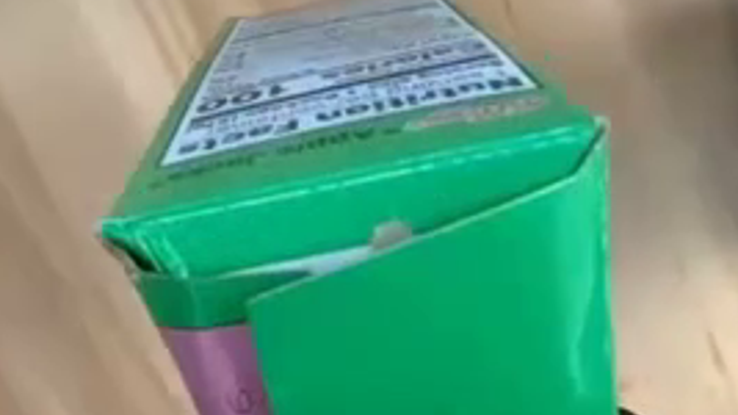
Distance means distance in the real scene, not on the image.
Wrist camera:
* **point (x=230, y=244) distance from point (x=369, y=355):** 0.013 meters
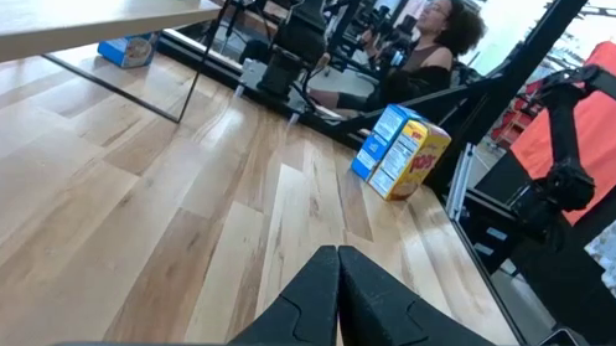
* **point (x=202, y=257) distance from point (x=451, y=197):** 0.557 meters
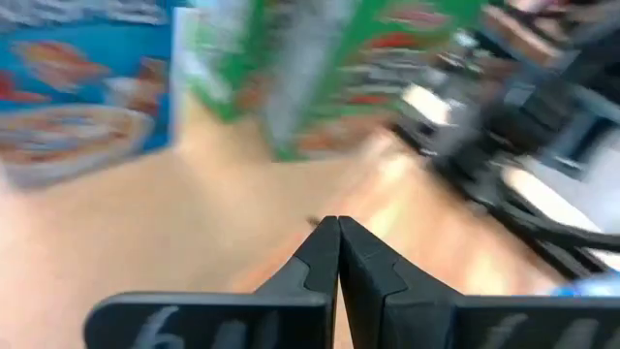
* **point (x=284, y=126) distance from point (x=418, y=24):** 0.086 meters
